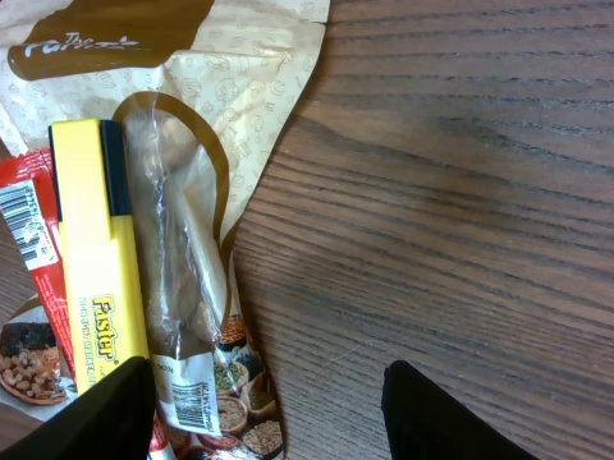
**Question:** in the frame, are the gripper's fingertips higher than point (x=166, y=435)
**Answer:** yes

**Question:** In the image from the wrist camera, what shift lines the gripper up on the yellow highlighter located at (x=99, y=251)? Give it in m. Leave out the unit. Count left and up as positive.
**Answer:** [0.06, 0.01]

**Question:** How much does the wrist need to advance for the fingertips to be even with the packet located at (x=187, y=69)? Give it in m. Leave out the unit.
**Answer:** 0.07

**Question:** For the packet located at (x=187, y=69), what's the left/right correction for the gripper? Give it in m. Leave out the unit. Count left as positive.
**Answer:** 0.03

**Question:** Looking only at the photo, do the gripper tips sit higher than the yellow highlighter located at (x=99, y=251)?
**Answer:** no

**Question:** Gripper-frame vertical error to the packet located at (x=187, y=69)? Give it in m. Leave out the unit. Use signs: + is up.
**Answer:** 0.06

